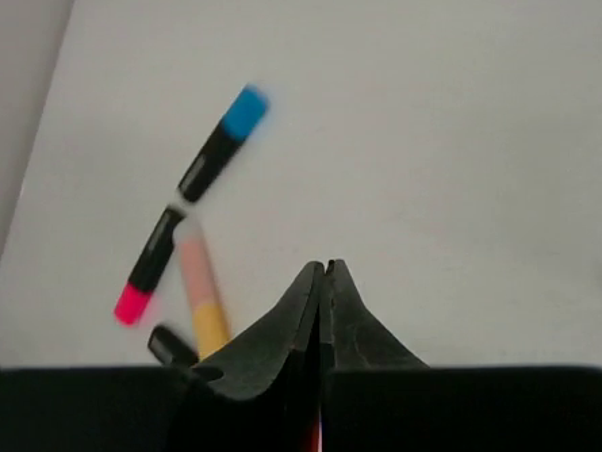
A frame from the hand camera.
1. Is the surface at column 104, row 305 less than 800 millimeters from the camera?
Yes
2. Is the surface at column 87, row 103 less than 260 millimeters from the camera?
No
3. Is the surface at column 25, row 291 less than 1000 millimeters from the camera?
Yes
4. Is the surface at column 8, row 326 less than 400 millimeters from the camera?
No
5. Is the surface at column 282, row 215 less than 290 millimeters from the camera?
No
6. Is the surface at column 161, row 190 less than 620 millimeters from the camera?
Yes
